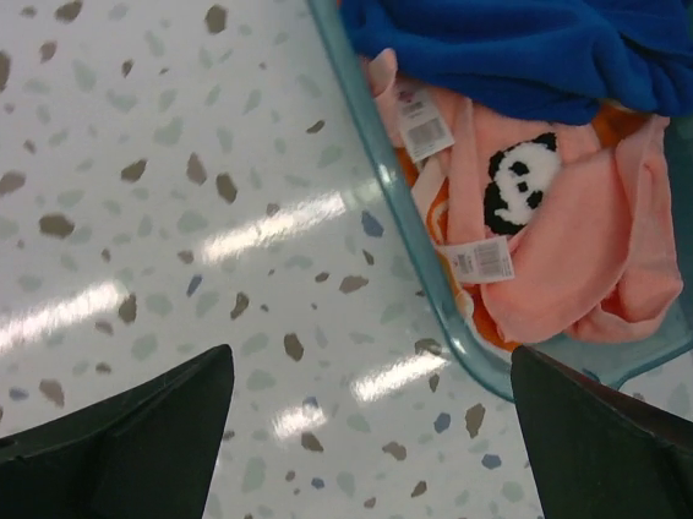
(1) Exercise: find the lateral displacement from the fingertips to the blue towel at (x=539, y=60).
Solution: Right by 0.086m
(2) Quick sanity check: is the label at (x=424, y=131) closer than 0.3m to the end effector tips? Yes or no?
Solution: Yes
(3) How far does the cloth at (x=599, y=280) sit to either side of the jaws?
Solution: Right by 0.147m
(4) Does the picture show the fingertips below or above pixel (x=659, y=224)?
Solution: Below
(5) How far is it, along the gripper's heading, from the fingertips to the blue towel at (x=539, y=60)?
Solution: Approx. 0.173m
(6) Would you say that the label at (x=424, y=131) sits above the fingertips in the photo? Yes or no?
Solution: Yes
